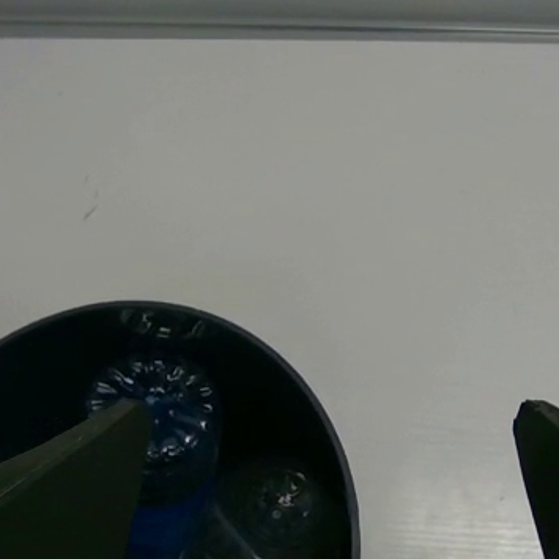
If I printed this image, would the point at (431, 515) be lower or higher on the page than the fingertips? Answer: lower
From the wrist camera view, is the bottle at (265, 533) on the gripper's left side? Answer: yep
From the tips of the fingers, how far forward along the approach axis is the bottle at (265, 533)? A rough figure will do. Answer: 3 cm
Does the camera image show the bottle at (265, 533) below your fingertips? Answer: yep
